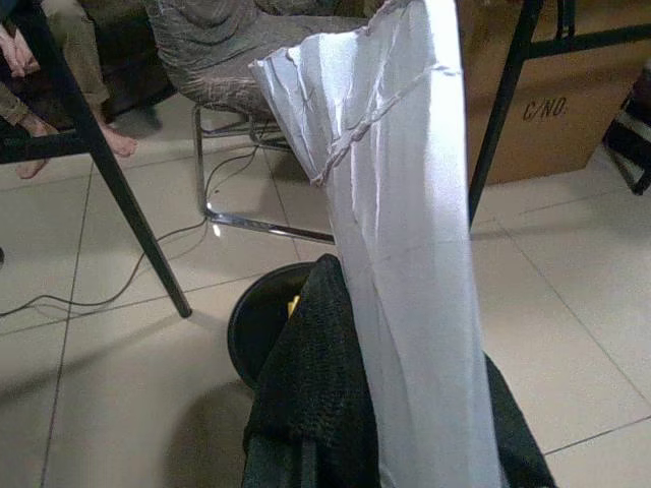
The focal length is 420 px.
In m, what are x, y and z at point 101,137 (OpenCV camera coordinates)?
(-0.317, -0.152, 0.576)

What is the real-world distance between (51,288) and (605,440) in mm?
1242

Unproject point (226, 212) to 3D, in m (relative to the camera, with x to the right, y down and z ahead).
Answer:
(-0.284, -0.092, 1.158)

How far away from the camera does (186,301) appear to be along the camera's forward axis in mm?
928

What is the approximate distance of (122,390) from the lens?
84.4 cm

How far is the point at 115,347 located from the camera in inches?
35.44

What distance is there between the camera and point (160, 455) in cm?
77.7

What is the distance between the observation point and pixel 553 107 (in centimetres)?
102.8

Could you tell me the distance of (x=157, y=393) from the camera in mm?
840

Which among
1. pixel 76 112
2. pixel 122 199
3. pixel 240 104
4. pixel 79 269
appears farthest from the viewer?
pixel 79 269

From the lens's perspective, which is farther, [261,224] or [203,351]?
[261,224]

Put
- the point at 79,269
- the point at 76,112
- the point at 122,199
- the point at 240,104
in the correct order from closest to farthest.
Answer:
the point at 76,112, the point at 122,199, the point at 240,104, the point at 79,269

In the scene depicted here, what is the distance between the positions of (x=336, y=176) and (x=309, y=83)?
31 mm

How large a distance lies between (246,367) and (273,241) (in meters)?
0.501

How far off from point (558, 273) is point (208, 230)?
0.896 metres

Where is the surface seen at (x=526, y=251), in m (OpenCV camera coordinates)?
(0.502, 0.014, 1.050)

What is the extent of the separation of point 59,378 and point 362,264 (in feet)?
3.318

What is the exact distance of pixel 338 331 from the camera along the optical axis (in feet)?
0.214

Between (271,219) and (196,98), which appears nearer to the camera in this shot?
(196,98)

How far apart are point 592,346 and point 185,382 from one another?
87.0 cm

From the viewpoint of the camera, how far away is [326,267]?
81mm

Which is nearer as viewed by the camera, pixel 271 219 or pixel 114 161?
pixel 114 161

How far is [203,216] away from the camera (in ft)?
3.756
